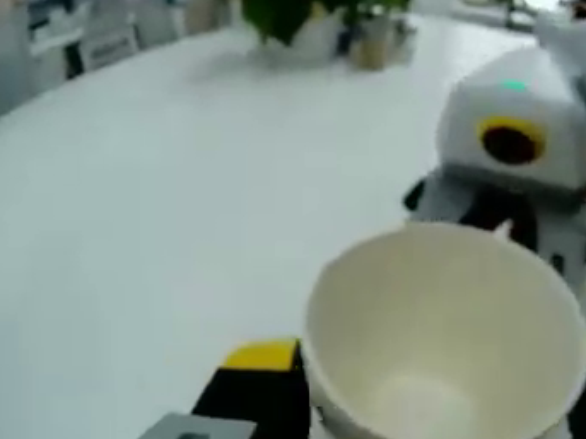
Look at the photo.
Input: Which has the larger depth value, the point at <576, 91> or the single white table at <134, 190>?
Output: The single white table at <134, 190>
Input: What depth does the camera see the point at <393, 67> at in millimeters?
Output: 693 mm
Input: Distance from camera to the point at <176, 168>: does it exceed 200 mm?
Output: Yep
